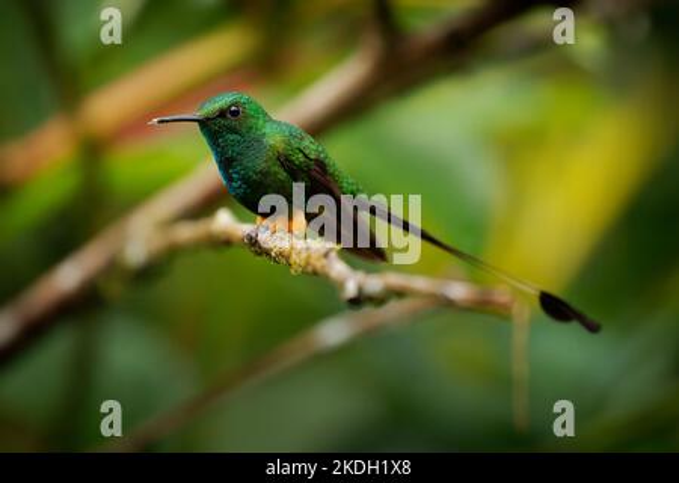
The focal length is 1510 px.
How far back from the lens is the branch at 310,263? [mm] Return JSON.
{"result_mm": 372}
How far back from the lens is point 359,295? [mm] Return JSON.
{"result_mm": 358}
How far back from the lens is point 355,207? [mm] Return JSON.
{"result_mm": 397}
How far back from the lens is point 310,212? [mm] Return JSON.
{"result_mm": 396}
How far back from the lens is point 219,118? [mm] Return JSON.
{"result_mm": 409}
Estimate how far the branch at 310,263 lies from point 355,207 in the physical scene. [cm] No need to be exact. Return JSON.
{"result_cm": 3}
